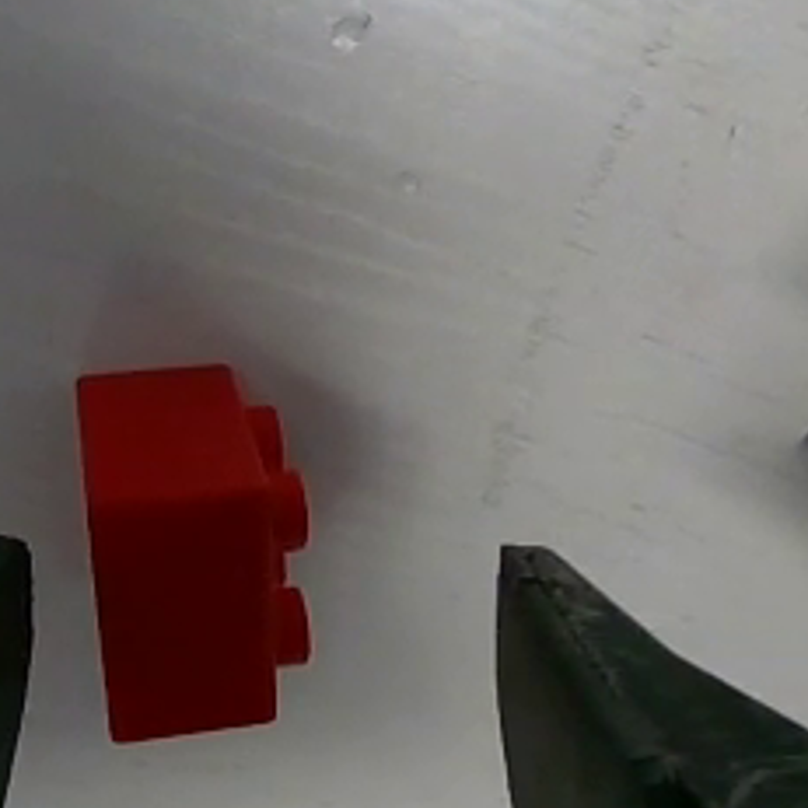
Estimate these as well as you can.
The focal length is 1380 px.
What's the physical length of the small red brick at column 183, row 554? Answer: ~43 mm
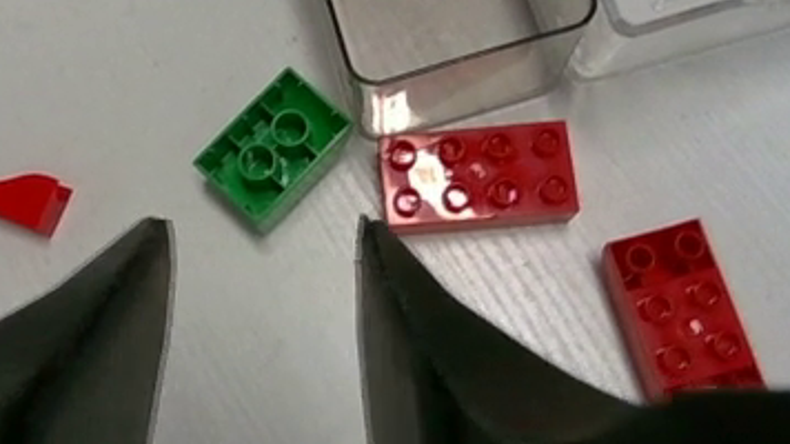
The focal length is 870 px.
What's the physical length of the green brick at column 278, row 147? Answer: ~50 mm
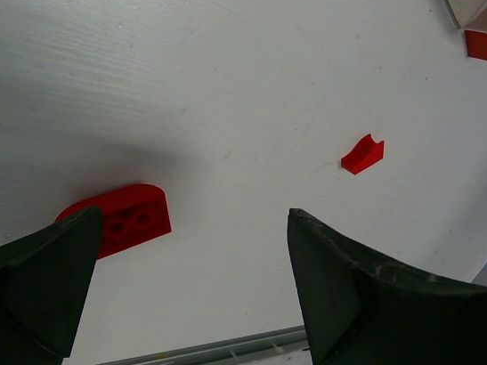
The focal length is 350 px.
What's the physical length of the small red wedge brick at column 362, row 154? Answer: ~34 mm
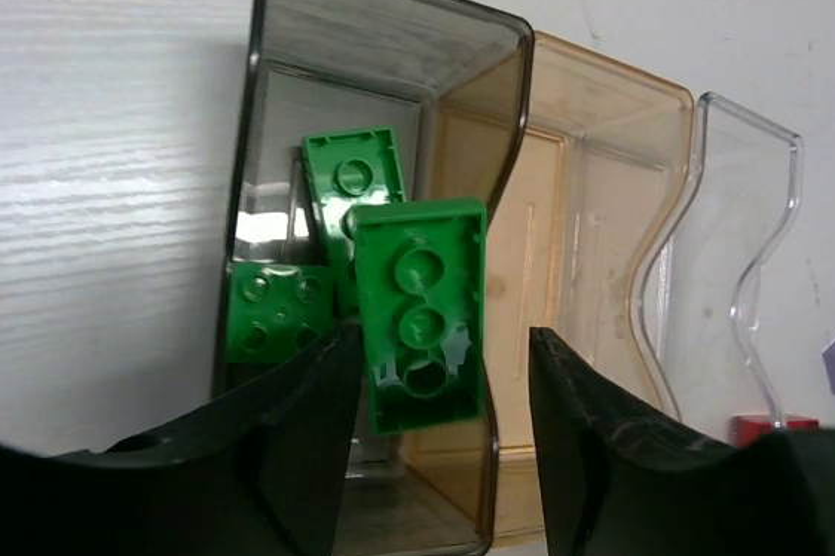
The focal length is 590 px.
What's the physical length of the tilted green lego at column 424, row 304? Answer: ~64 mm
